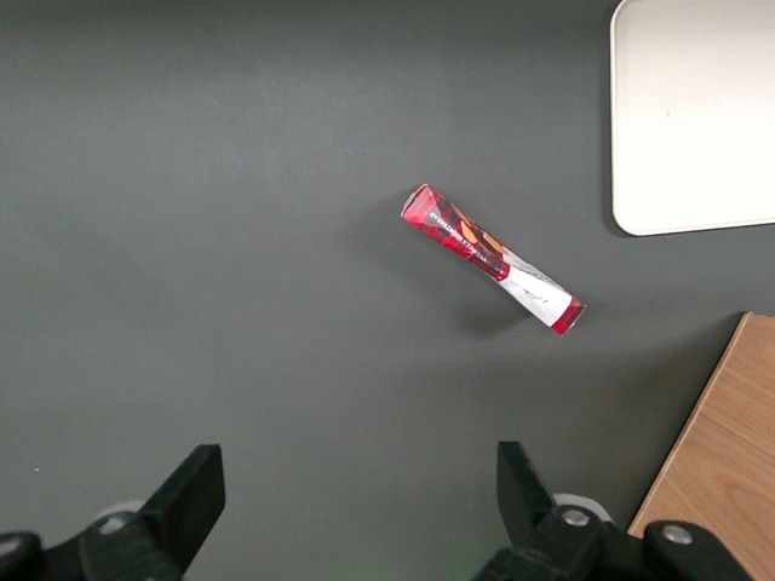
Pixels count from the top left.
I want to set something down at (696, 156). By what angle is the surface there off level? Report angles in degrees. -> 1
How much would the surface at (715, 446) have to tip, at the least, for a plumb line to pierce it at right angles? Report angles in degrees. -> 87
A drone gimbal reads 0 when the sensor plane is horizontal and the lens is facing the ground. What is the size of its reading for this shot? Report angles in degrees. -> 11
